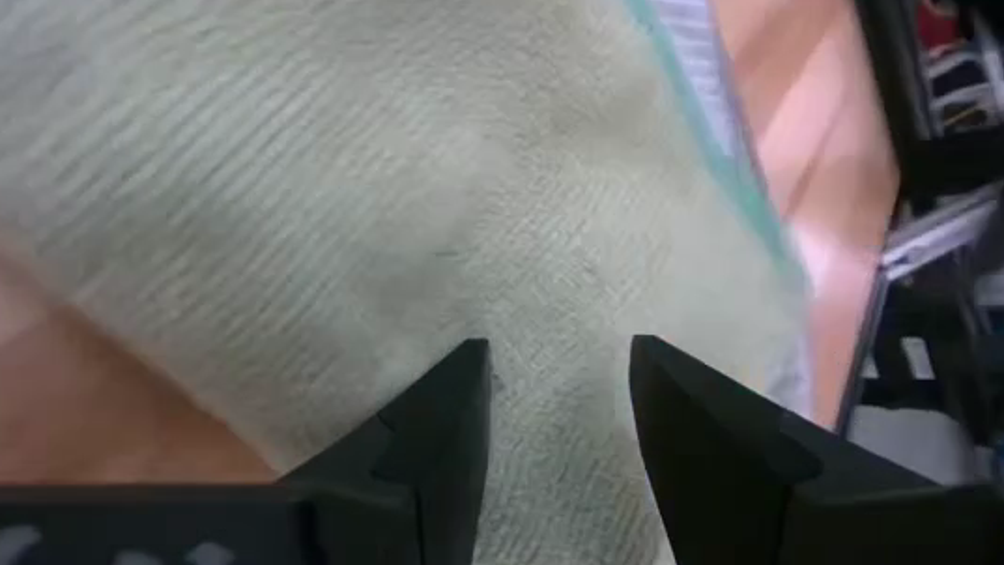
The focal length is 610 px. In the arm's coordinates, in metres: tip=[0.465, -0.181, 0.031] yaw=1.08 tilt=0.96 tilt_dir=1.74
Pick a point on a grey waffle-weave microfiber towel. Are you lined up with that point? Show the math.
Grey waffle-weave microfiber towel: pixel (318, 133)
Where the gripper would land if it went straight down: (478, 364)
Error right in the image ~ -0.037 m
Error up in the image ~ 0.039 m
Image right, in the arm's axes = (cos(yaw), sin(yaw)) = (cos(1.08), sin(1.08)) = (0.471, 0.882)
Image up, in the arm's axes = (-sin(yaw), cos(yaw)) = (-0.882, 0.471)
Move = error right * image right + error up * image up = -0.037 * (0.471, 0.882) + 0.039 * (-0.882, 0.471) = (-0.052, -0.014) m
Goal = tip + move = (0.465, -0.181) + (-0.052, -0.014) = (0.413, -0.195) m
Distance to move = sqrt((-0.052)**2 + (-0.014)**2) = 0.054 m
Lined up (within 0.02 m)? 0.054 >= 0.02, so no
